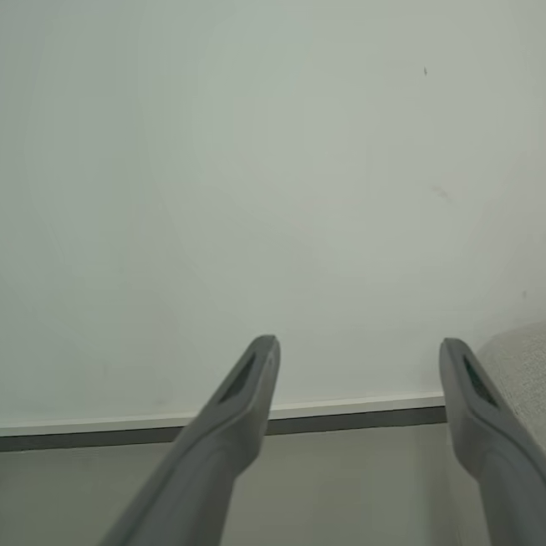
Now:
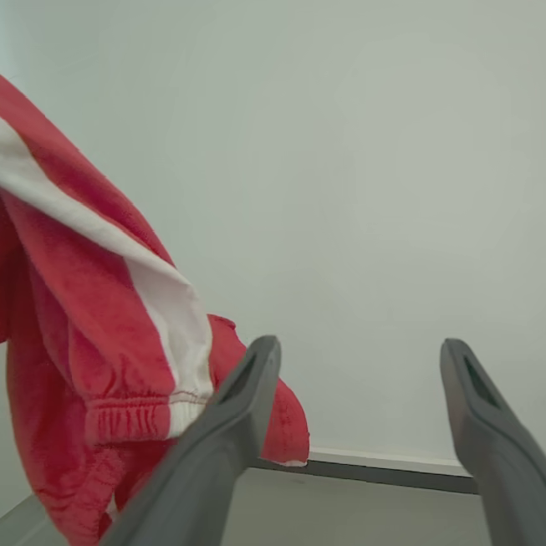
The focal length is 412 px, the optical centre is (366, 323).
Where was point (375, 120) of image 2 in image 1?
[183, 42]
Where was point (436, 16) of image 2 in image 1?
out of view
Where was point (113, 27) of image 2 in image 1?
out of view
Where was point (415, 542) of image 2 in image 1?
[286, 485]
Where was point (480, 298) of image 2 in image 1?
[322, 237]
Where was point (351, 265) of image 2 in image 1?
[181, 210]
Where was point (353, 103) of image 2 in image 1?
[155, 21]
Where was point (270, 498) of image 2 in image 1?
[132, 472]
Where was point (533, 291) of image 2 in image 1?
[371, 226]
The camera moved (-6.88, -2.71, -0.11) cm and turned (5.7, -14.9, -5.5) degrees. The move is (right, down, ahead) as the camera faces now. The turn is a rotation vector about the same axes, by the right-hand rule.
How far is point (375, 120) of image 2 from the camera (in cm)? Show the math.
Match in image 1: (183, 42)
Lens distortion: too large to triangulate
Depth by eye: about 58.3 cm
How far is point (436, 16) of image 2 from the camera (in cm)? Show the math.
Match in image 1: out of view, so can't triangulate
Depth by eye: about 51.5 cm
